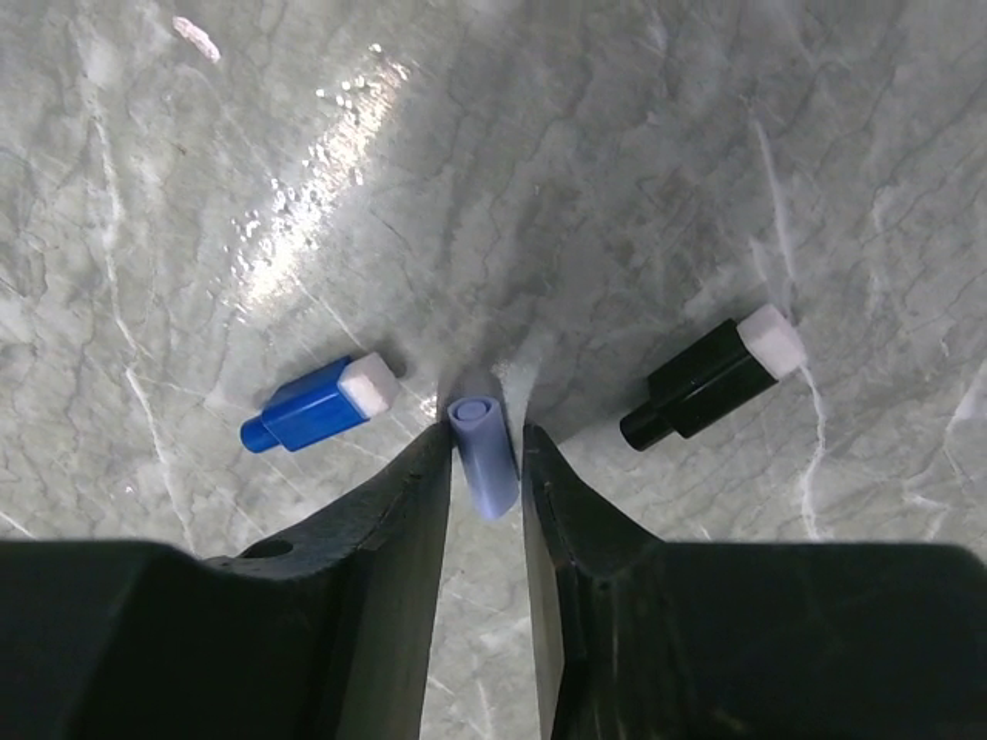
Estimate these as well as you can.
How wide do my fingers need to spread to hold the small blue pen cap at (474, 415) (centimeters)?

about 1.2 cm

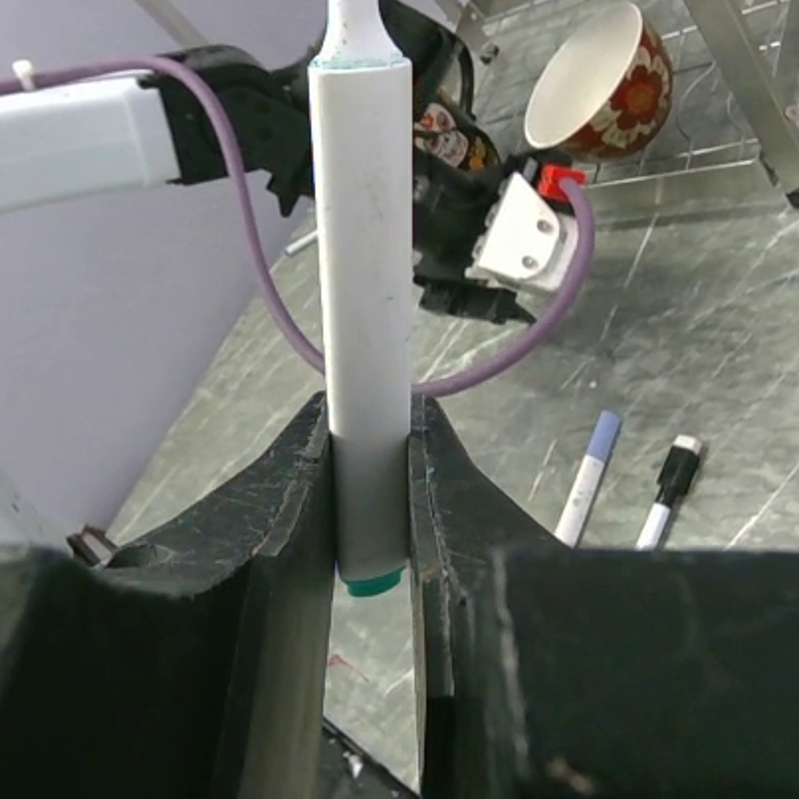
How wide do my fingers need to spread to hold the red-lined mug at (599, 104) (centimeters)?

about 9.7 cm

